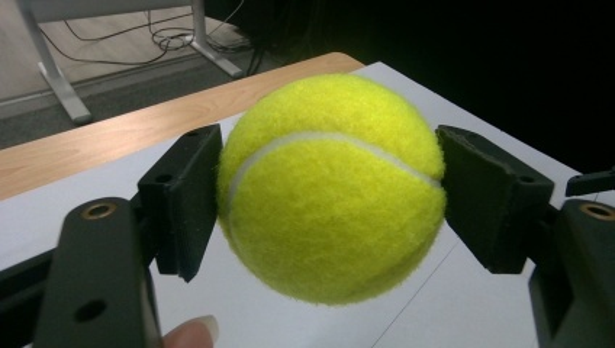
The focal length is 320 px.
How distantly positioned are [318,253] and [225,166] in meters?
0.038

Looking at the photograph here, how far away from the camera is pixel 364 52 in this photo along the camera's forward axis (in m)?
1.426

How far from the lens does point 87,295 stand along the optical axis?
0.170 ft

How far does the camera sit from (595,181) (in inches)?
12.84

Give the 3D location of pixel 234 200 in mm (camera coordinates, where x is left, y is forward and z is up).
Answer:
(21, 90, -8)

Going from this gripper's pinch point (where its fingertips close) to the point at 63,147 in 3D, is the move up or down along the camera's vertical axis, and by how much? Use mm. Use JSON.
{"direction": "up", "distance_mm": 27}

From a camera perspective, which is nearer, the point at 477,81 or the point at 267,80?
the point at 267,80

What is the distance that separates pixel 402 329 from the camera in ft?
0.834

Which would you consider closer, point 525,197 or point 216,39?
point 525,197

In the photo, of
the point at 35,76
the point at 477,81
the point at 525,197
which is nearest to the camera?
the point at 525,197

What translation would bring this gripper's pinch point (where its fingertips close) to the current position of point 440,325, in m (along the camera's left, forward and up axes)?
(-0.106, 0.154, -0.131)

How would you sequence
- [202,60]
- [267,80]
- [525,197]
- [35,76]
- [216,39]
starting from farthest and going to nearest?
[216,39] > [202,60] > [35,76] > [267,80] > [525,197]

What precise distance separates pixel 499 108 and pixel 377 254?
1.134 metres

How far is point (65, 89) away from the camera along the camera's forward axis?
141.6 cm

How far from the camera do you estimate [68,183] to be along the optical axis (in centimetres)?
30.1

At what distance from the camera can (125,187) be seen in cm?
30.5

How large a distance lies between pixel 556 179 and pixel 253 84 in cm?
47.3

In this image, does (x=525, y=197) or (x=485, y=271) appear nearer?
(x=525, y=197)

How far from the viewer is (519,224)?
7.8cm

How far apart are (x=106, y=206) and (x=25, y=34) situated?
7.914ft

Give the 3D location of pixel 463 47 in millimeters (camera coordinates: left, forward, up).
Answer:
(-523, 1051, 427)

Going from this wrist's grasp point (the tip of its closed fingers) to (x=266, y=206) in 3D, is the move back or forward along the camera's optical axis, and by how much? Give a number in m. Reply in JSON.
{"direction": "back", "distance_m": 0.023}

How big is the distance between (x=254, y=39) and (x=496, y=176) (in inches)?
90.54

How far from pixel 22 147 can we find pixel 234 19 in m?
1.778

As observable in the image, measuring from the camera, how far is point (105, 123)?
397 millimetres

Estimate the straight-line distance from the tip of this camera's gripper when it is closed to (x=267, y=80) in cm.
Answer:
46.4

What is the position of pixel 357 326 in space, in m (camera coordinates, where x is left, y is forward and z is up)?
(-0.040, 0.249, -0.121)
